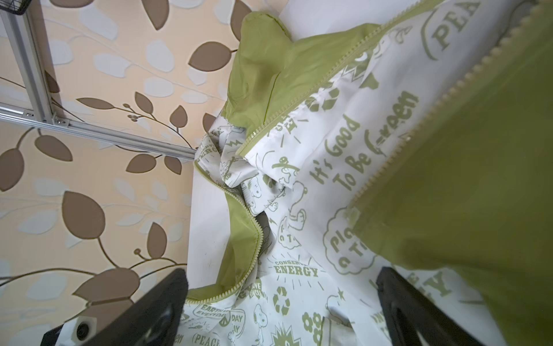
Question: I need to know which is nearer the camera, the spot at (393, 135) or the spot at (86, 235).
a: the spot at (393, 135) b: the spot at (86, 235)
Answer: a: the spot at (393, 135)

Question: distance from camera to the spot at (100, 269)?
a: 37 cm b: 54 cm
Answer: b: 54 cm

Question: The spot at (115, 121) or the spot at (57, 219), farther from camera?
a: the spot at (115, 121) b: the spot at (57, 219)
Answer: a: the spot at (115, 121)

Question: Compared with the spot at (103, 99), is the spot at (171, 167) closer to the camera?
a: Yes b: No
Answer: b: No

